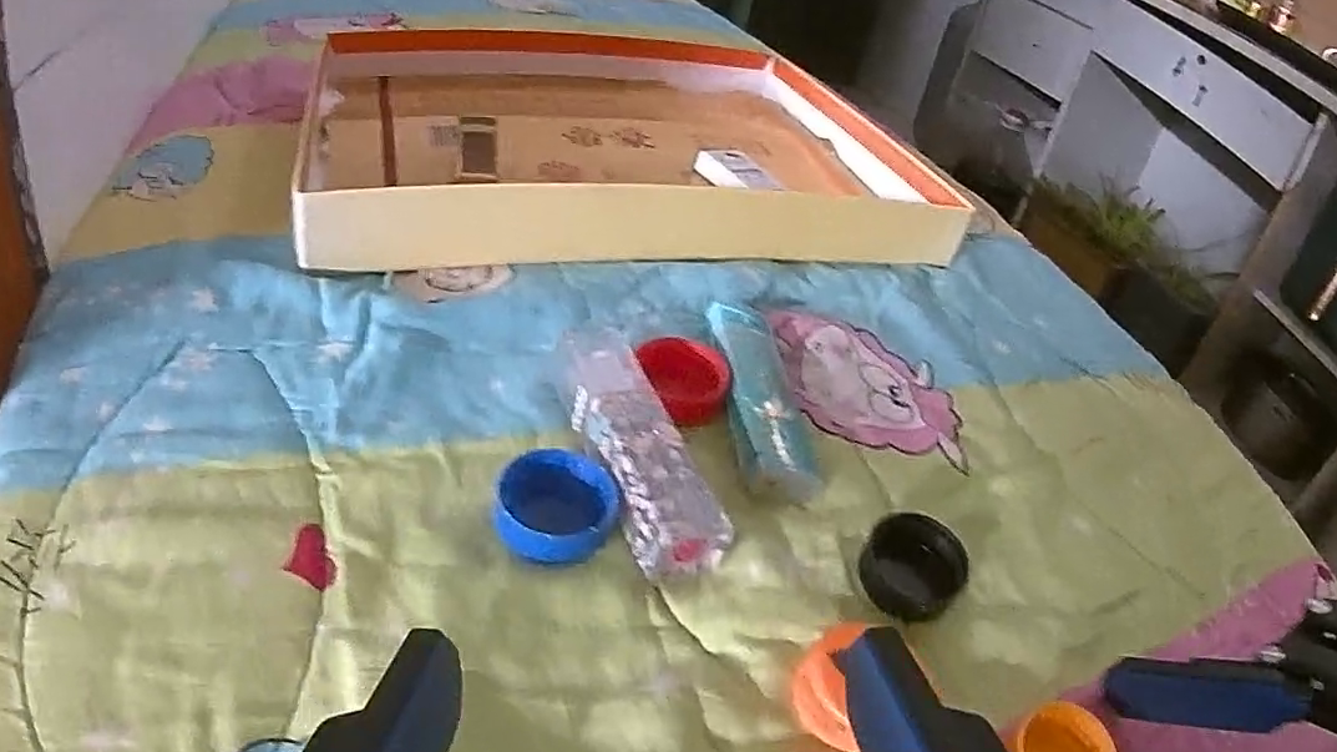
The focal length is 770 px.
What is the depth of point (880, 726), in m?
0.101
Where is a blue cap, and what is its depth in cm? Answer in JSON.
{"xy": [551, 503], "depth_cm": 19.8}
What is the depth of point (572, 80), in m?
0.443
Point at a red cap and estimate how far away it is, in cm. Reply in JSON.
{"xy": [689, 378], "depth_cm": 24.5}
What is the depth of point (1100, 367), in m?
0.322
